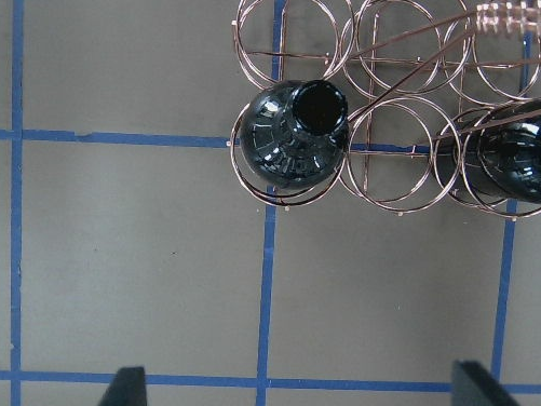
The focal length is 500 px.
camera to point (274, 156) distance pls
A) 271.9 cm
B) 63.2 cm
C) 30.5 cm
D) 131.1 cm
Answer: C) 30.5 cm
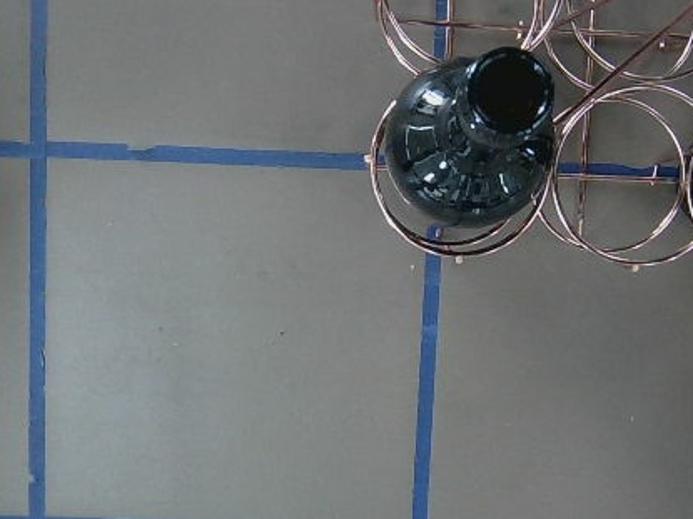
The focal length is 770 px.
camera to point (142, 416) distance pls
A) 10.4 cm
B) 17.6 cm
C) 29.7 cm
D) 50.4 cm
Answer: D) 50.4 cm
